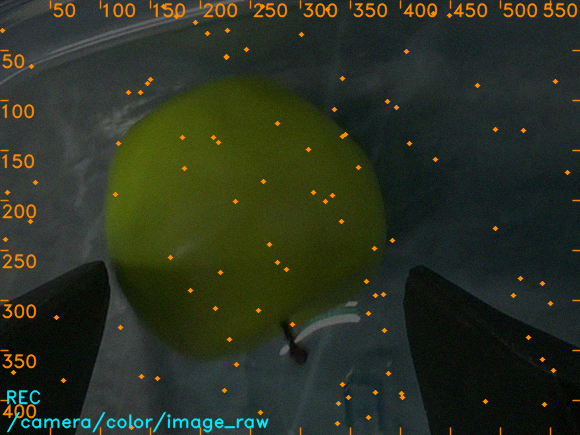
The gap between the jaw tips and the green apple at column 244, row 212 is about 3 cm.
